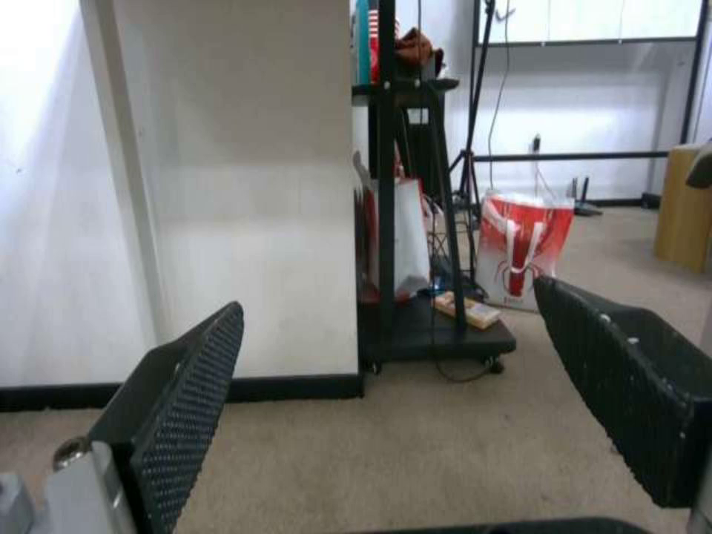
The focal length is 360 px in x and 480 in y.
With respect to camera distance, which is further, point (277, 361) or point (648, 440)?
point (277, 361)

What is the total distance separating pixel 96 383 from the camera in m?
0.88

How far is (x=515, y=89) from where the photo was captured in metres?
2.78

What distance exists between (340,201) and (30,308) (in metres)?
0.75

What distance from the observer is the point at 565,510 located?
624 millimetres

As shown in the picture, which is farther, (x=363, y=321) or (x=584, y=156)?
(x=584, y=156)

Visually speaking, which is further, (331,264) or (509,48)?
(509,48)

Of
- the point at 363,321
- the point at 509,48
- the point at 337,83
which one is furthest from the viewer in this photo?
the point at 509,48

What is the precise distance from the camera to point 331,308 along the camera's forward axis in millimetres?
858

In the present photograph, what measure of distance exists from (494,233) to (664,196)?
116.3cm

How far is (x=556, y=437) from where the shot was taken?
773mm

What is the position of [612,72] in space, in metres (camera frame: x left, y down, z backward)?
(-1.948, -1.157, -2.765)

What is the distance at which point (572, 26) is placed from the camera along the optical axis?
7.760 feet

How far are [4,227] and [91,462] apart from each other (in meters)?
1.04

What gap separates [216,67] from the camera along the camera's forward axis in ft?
2.41

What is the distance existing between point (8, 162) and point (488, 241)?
1.34m

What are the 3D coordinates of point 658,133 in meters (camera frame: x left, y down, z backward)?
(-2.379, -0.832, -2.870)

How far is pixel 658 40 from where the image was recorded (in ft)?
8.04

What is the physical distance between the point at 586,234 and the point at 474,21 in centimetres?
125.1

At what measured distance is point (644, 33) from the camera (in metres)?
2.39

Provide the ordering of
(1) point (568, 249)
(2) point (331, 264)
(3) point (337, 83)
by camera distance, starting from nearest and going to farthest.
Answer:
(3) point (337, 83), (2) point (331, 264), (1) point (568, 249)

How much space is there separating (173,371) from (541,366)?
1094mm

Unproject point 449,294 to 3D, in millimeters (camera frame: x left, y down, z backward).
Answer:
(-293, 54, -1170)
